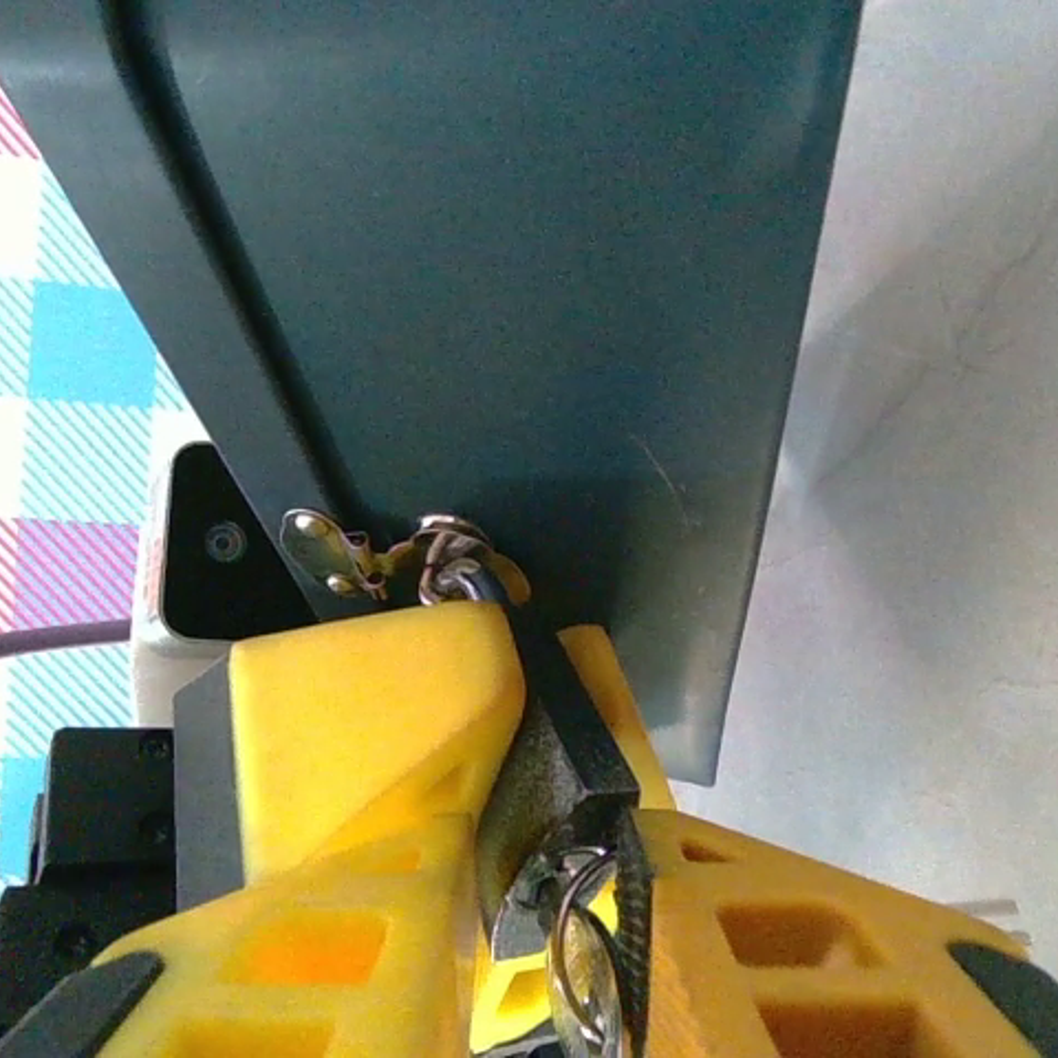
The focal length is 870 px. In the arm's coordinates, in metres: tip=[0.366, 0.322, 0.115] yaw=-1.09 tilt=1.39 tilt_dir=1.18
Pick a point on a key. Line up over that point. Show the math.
Key: at (587, 970)
Spot straight below the gripper: (547, 858)
Error right in the image ≈ 0.006 m
Error up in the image ≈ -0.011 m
Image right, in the arm's axes = (cos(yaw), sin(yaw)) = (cos(-1.09), sin(-1.09)) = (0.462, -0.887)
Image up, in the arm's axes = (-sin(yaw), cos(yaw)) = (0.887, 0.462)
Move = error right · image right + error up · image up = 0.006 · (0.462, -0.887) + (-0.011) · (0.887, 0.462) = (-0.007, -0.010) m
Goal = tip + move = (0.366, 0.322) + (-0.007, -0.010) = (0.359, 0.312) m
Length of the move = √((-0.007)² + (-0.010)²) = 0.012 m
Lined up already (within 0.02 m)? 0.012 < 0.02, so yes
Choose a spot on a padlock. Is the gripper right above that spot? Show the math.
Padlock: at (576, 739)
Spot straight below the gripper: (547, 858)
Error right in the image ≈ 0.008 m
Error up in the image ≈ 0.011 m
Image right, in the arm's axes = (cos(yaw), sin(yaw)) = (cos(-1.09), sin(-1.09)) = (0.462, -0.887)
Image up, in the arm's axes = (-sin(yaw), cos(yaw)) = (0.887, 0.462)
Move = error right · image right + error up · image up = 0.008 · (0.462, -0.887) + 0.011 · (0.887, 0.462) = (0.013, -0.002) m
Goal = tip + move = (0.366, 0.322) + (0.013, -0.002) = (0.379, 0.320) m
Length of the move = √(0.013² + (-0.002)²) = 0.013 m
Lined up (within 0.02 m)? 0.013 < 0.02, so yes
